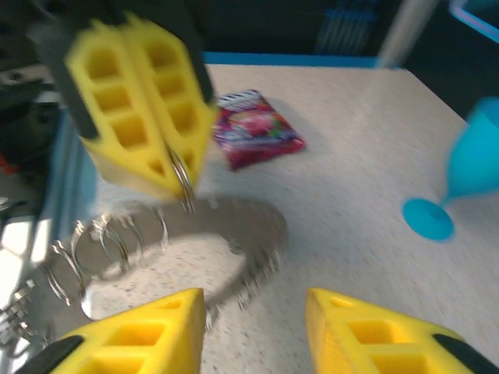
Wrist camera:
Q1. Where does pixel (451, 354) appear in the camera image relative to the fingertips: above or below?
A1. Below

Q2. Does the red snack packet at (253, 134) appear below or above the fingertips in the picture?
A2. Above

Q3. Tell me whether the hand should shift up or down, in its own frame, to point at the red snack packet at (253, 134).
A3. Down

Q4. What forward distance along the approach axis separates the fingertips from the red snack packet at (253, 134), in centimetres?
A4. 36.3 cm

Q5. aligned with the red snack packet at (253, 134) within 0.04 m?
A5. No

